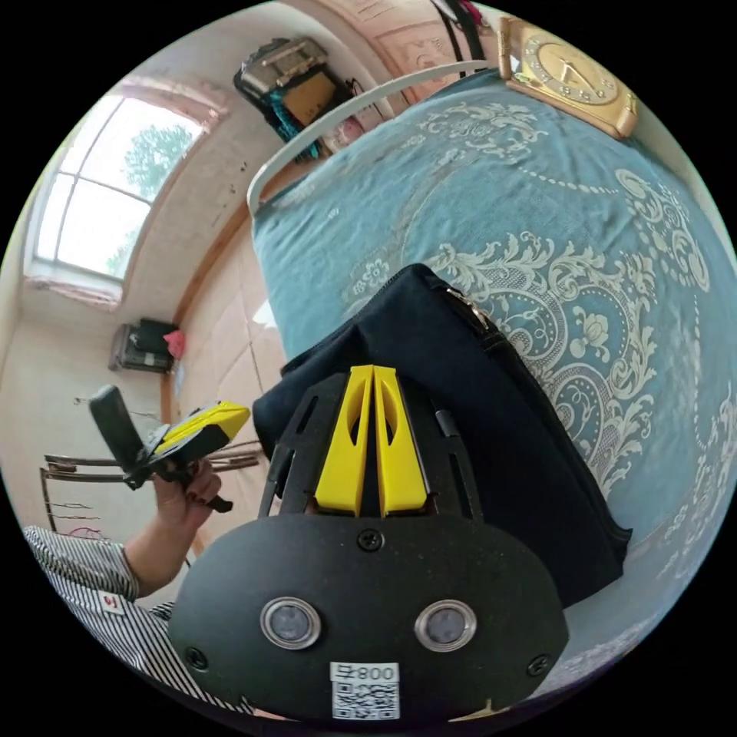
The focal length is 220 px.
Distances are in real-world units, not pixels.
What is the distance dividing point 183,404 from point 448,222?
3.318 metres

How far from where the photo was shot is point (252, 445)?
1.284 meters

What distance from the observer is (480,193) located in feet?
0.759

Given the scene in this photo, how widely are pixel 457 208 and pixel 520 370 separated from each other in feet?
0.840

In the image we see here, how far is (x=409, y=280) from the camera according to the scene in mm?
200

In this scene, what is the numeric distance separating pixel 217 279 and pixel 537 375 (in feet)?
9.888

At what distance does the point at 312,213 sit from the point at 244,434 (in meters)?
1.456

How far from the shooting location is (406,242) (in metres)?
0.278

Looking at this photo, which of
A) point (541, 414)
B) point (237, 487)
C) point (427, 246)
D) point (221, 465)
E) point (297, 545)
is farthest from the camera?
point (237, 487)

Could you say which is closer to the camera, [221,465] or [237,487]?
[221,465]

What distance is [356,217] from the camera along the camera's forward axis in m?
0.327

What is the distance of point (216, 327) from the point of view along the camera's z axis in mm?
1865

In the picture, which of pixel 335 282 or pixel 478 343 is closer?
pixel 478 343

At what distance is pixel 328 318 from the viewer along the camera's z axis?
12.62 inches

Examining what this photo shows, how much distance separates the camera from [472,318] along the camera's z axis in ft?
0.593

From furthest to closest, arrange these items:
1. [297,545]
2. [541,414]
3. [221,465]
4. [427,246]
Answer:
[221,465]
[427,246]
[541,414]
[297,545]

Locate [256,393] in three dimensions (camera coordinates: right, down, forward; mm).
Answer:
(-785, 127, 1349)

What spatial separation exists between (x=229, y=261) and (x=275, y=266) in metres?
2.420

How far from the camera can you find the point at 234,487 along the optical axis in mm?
1408

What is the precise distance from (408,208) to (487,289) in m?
0.193

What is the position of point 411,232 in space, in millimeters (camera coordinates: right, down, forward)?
(59, -210, 277)

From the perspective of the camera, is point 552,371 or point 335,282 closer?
point 552,371

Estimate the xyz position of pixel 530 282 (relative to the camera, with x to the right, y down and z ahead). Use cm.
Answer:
(18.9, -10.9, 20.0)
